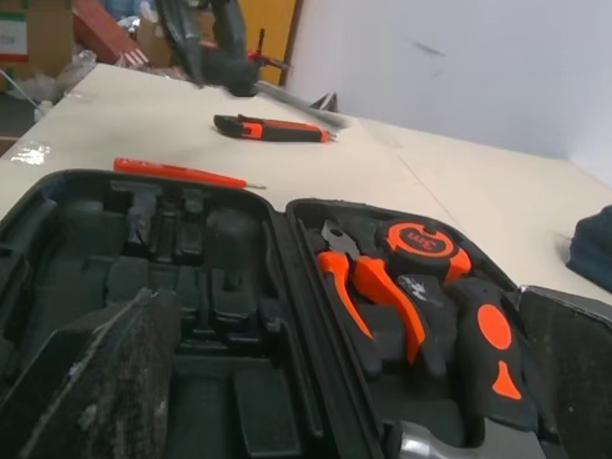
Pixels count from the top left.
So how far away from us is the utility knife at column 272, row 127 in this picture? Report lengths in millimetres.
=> 545 mm.
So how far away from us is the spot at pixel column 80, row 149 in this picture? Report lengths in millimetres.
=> 406 mm.
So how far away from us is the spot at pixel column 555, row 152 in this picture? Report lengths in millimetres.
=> 844 mm.
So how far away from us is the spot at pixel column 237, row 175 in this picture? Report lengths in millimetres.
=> 437 mm.
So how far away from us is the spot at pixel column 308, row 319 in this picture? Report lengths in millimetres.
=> 231 mm.
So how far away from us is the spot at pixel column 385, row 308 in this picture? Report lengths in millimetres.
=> 261 mm.
